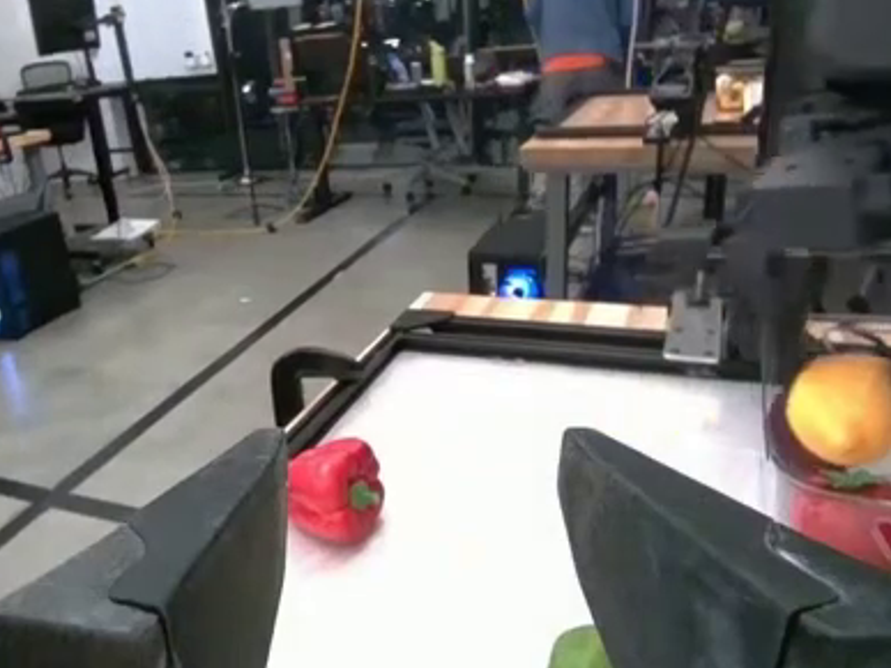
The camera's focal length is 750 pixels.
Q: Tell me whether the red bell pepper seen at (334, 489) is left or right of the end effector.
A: left
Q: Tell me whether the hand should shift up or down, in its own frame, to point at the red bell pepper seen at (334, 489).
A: down
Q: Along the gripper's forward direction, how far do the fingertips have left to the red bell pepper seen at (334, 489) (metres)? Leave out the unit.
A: 0.36
